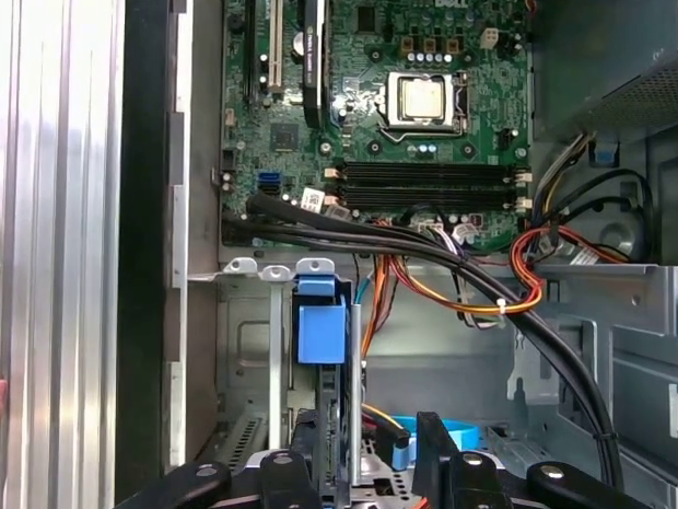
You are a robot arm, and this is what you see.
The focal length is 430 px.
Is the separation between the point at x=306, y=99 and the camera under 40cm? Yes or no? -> yes
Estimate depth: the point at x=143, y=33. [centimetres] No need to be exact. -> 18cm
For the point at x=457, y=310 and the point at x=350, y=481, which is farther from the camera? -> the point at x=457, y=310
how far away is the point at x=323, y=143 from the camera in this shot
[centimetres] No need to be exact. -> 34cm
